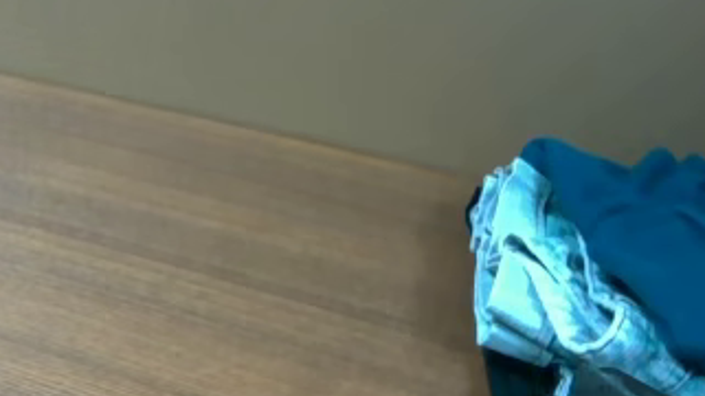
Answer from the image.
Say which is more distant from the camera: point (130, 100) or point (484, 258). Answer in a sentence. Point (130, 100) lies farther out.
Work out how far point (119, 84) is from the camera's viewpoint. No need to be exact. Tell me briefly. Roughly 64cm.
What distance is point (464, 117) from the camera at? No need to be exact. Answer in a sentence. Its depth is about 61cm.
